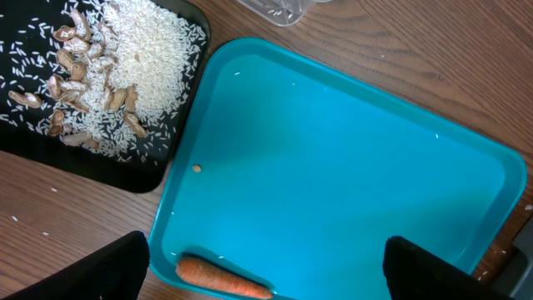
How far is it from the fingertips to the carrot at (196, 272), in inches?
10.1 inches
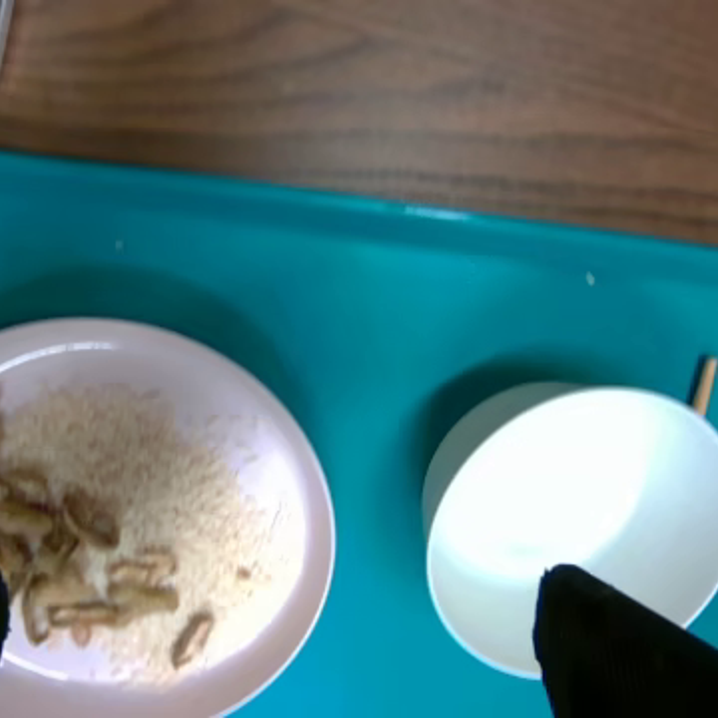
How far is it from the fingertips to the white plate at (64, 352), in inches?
6.9 inches
